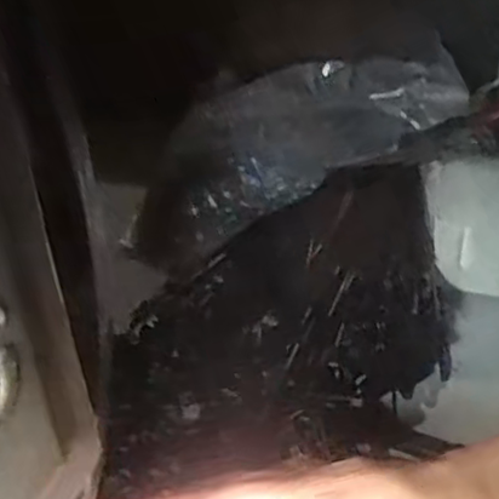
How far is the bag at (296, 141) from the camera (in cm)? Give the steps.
Edges: (123, 240), (450, 54)
True size ~ 23.2 cm
Size in the image = sqrt((450 - 123)**2 + (240 - 54)**2) = 376 px
Focal length ~ 840 px
Depth = focal length * true size / size in the image = 840 * 23.2 / 376 = 51.8 cm
